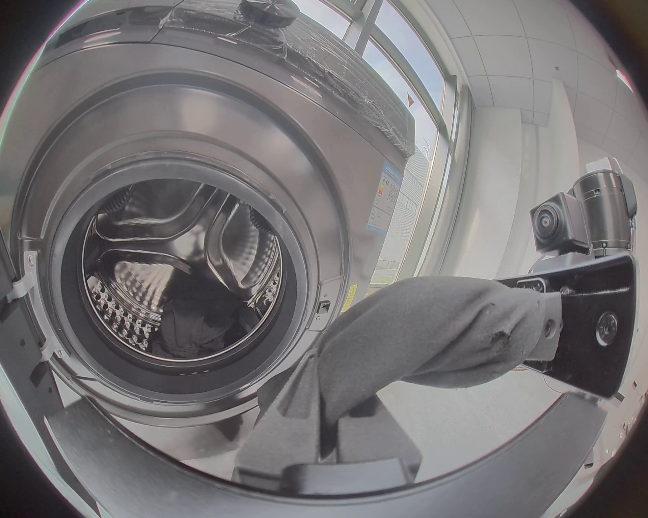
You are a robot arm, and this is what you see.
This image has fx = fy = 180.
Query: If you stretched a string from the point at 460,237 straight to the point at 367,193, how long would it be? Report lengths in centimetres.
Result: 228.6 centimetres
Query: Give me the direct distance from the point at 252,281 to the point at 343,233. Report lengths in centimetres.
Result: 38.2 centimetres
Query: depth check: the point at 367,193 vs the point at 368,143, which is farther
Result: The point at 367,193
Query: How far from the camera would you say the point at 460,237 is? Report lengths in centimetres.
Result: 182.8 centimetres
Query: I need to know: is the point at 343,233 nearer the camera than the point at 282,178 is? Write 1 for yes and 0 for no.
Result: 0
